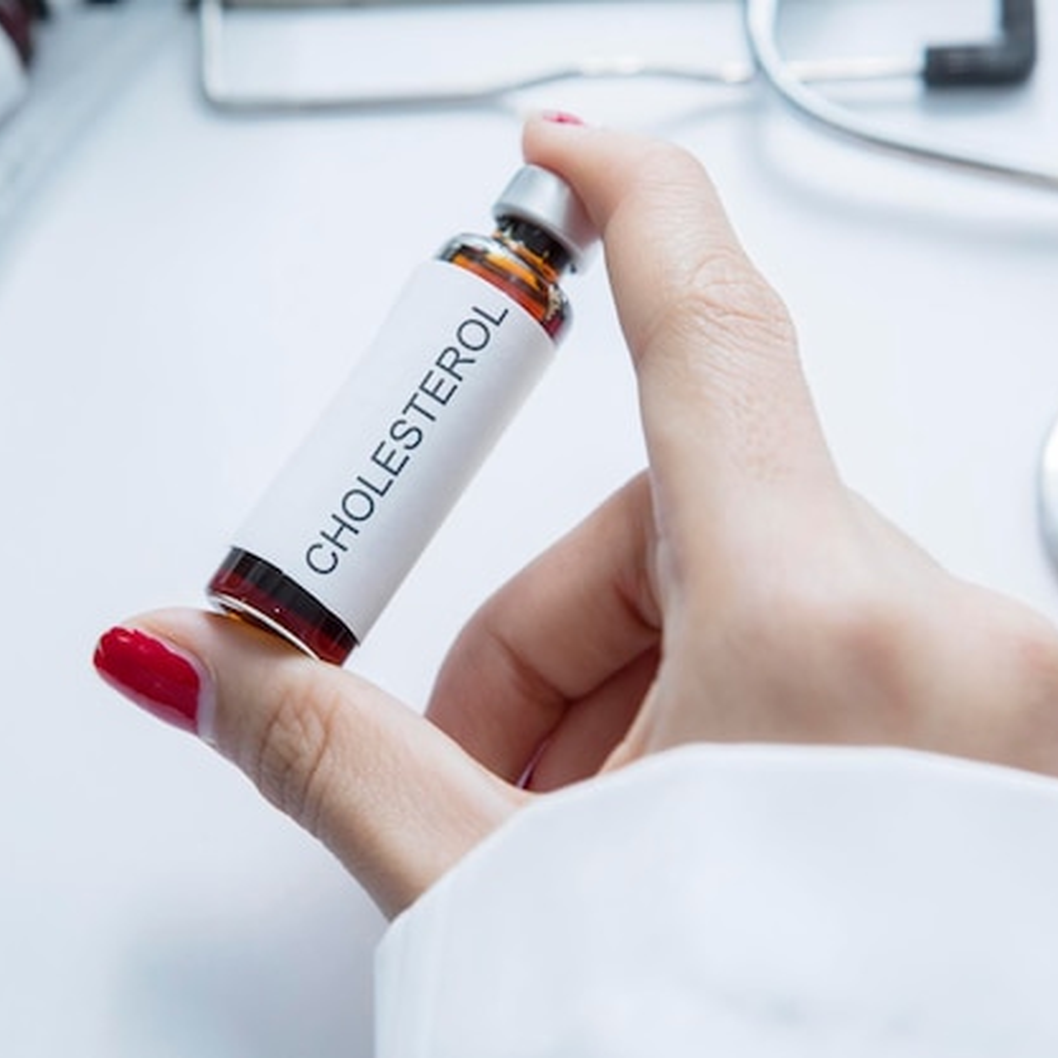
Input: How far does the silver metal cap near (549,209) extend at its longest?
Output: 0.012 meters
Input: How far does the glass vial near (407,424) extend at its longest?
Output: 0.061 meters
Input: How broad is the glass vial near (407,424)?
Output: 0.018 meters
Input: What is the depth value of the silver metal cap near (549,209)?
Output: 0.317 meters
